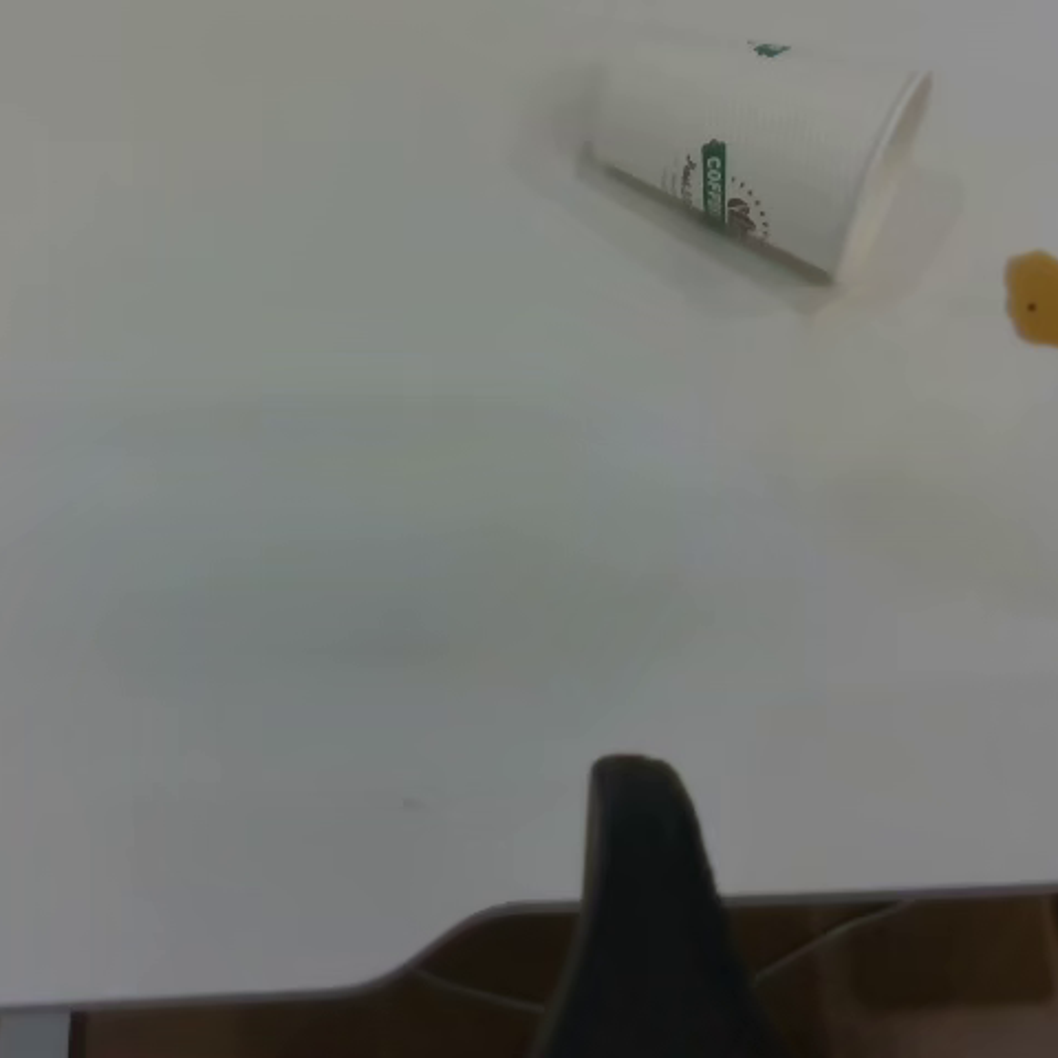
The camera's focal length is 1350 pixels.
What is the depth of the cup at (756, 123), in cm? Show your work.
Actual size ≈ 7.6 cm
Edges: (733, 235), (773, 43)
Size in the image = √((773 − 733)² + (235 − 43)²) = 196 px
Depth = focal length × actual size / size in the image = 1350 × 7.6 / 196 = 52.3 cm
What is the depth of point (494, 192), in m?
0.595
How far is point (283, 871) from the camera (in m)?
0.467
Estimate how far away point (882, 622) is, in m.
0.514
